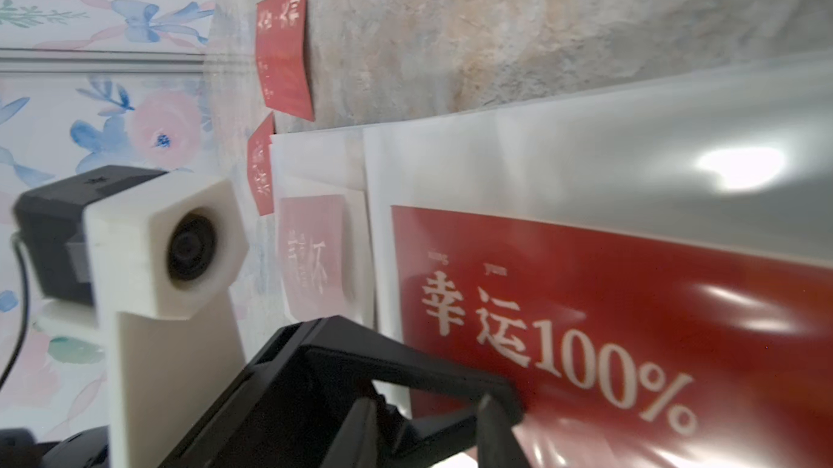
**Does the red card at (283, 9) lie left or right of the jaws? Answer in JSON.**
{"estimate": "left"}

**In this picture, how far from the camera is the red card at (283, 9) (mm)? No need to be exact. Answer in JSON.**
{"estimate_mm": 338}

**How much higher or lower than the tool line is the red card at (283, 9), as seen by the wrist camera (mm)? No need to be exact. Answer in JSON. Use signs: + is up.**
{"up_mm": 62}

